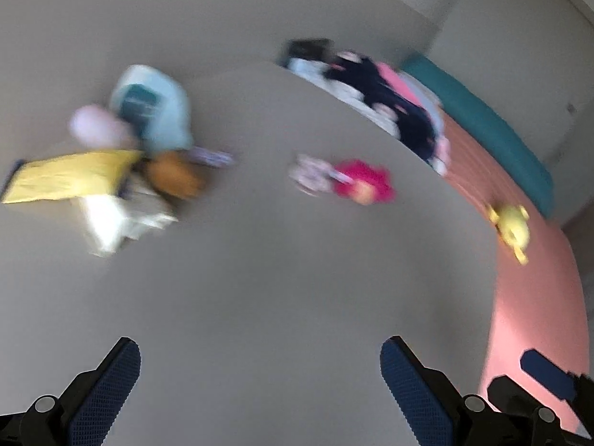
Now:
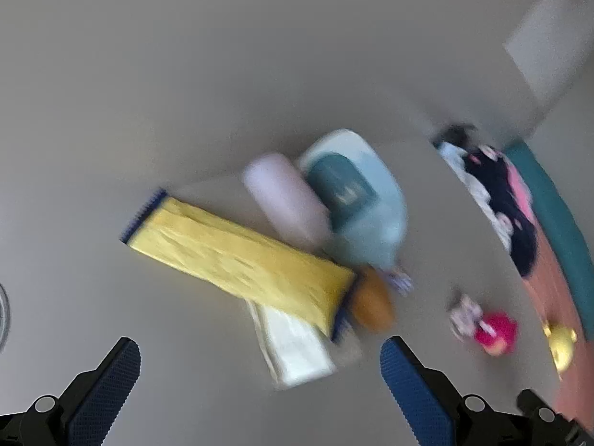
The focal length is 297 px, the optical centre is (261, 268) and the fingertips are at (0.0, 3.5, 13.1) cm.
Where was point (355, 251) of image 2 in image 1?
[157, 144]
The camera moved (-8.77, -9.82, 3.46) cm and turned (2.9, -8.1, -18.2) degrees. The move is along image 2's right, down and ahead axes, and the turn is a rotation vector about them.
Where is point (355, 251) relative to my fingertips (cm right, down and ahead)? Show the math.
Same point in image 1: (157, 144)
Lens distortion: too large to triangulate
Estimated depth ≈ 20.5 cm
Right of the camera ≈ 6.8 cm
Down from the camera ≈ -1.2 cm
From the fingertips = (right, down, depth) - fingertips = (6.8, -1.2, 20.5) - (0.0, 3.5, 13.1) = (6.8, -4.7, 7.4) cm
Would the fingertips close on that exact spot? no
